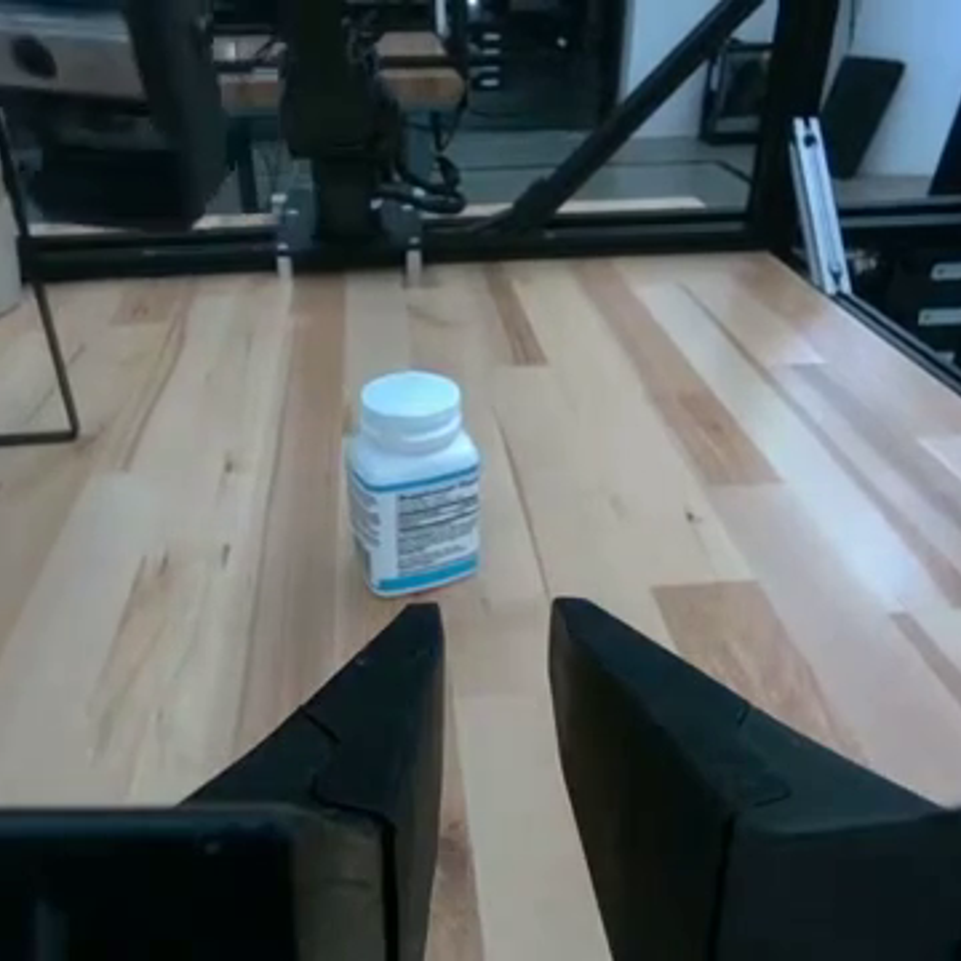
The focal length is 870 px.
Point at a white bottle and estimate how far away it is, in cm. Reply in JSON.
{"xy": [415, 463], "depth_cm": 33.3}
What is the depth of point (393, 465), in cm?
33.2
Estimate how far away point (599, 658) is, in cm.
8.6
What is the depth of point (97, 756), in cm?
29.6
